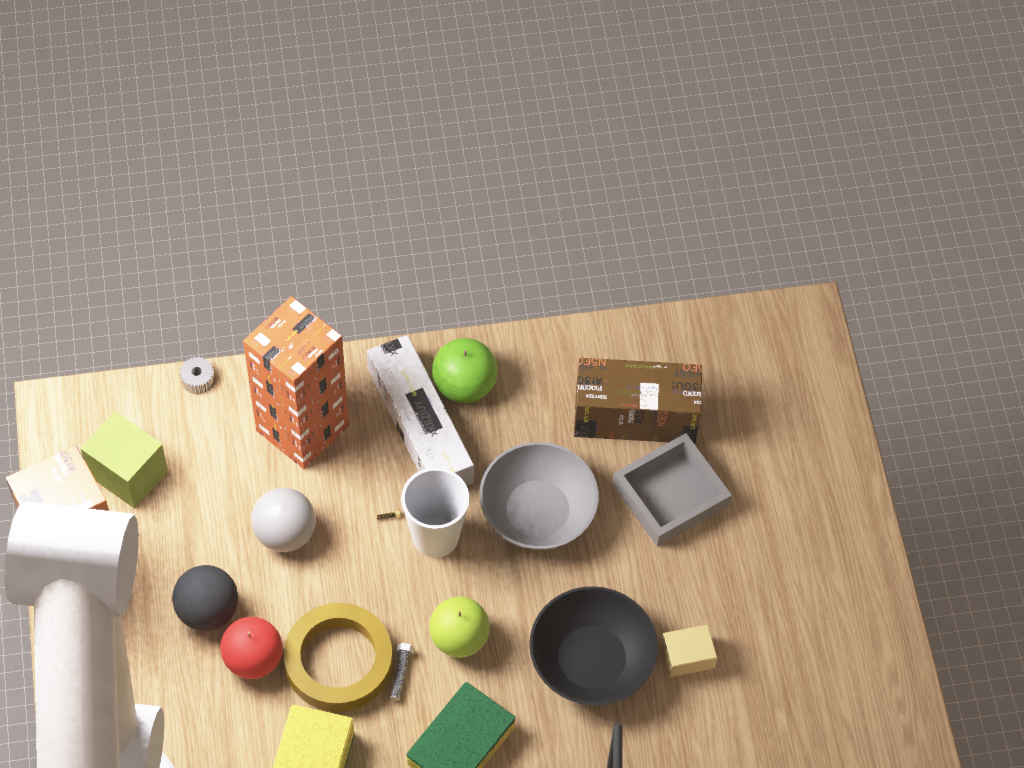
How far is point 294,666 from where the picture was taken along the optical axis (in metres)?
2.427

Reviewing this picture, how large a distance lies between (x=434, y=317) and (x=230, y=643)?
102.5cm

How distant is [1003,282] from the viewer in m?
3.405

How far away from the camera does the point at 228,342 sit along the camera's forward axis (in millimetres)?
3328

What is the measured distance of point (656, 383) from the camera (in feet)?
8.341

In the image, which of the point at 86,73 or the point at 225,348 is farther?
the point at 86,73

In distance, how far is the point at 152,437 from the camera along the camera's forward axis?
250.5cm

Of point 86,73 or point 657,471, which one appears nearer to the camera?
point 657,471

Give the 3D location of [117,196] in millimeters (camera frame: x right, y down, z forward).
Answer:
(-561, -267, 3440)

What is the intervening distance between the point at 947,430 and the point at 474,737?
1.131m

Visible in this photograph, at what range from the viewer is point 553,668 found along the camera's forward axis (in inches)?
96.40

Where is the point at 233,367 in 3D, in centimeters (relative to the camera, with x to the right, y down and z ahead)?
(-30.2, -1.8, 262.1)

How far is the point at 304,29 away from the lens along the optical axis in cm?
359.2

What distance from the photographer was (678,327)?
104.66 inches

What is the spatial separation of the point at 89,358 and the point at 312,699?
1.033 meters

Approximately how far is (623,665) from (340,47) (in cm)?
141.5

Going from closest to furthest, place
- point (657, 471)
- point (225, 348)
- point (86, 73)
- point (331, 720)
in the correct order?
point (331, 720)
point (657, 471)
point (225, 348)
point (86, 73)
